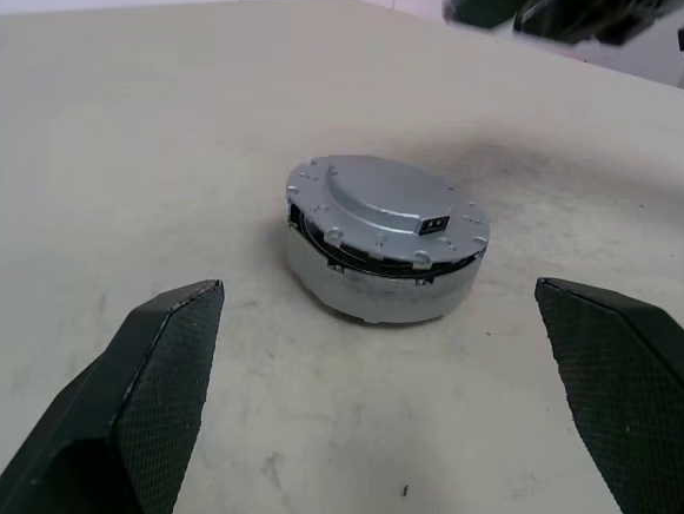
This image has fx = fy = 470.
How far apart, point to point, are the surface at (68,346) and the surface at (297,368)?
9.3 cm
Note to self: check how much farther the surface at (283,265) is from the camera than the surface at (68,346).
5.1 cm
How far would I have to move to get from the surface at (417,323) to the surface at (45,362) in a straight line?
15.5 cm
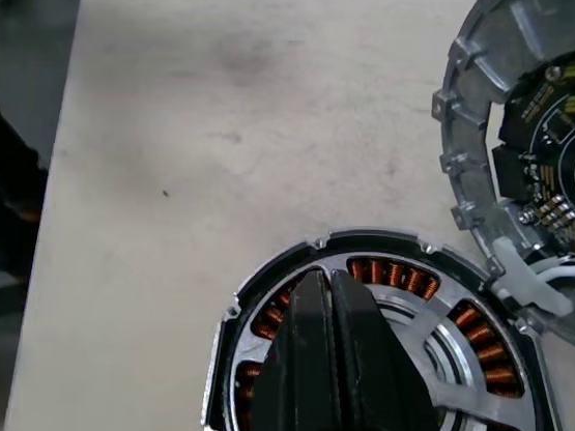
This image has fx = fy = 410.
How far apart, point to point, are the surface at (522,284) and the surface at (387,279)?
3.4 cm
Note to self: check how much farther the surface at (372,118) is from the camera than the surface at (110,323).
6.2 cm
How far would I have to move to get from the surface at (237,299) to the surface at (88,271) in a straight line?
8.9 cm
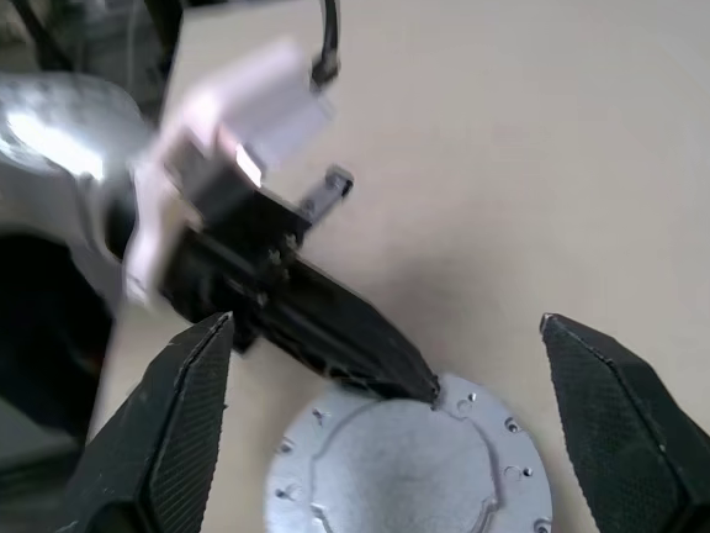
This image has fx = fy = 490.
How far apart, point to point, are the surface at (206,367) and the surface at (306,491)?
9.6 cm
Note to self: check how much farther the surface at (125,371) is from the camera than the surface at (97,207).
5.3 cm
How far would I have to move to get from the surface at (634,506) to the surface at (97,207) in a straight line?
19.2 cm
